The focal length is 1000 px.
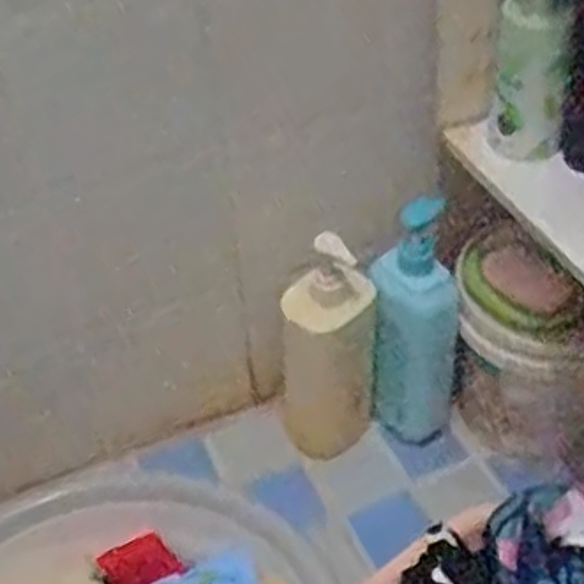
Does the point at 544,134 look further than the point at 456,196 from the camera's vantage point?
No

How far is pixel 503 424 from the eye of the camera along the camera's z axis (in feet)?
3.051

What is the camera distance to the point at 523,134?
2.608 ft

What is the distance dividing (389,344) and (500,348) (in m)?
0.107

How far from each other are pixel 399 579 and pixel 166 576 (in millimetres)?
185

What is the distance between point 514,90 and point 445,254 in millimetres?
179

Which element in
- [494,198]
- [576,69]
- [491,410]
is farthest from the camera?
[491,410]

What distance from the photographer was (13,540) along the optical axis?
31.41 inches

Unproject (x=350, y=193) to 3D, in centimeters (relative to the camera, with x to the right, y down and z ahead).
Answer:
(5.2, -8.7, 87.8)

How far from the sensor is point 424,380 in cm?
97.3

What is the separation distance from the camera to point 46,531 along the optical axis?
2.647ft

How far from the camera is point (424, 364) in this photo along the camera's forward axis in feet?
3.163

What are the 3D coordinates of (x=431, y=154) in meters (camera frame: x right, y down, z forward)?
(0.122, -0.121, 0.868)

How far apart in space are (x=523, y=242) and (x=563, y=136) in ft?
0.374

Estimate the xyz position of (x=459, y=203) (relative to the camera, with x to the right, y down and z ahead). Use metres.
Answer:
(0.148, -0.078, 0.874)

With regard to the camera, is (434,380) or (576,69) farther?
(434,380)

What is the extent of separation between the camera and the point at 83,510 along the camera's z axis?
2.704 ft

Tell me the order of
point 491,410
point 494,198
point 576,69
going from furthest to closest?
point 491,410
point 494,198
point 576,69

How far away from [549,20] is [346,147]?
19.6 cm

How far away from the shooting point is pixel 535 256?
33.95 inches

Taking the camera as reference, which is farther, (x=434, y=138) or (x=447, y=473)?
(x=447, y=473)

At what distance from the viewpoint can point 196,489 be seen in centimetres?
84.5

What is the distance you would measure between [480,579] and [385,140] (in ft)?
1.205
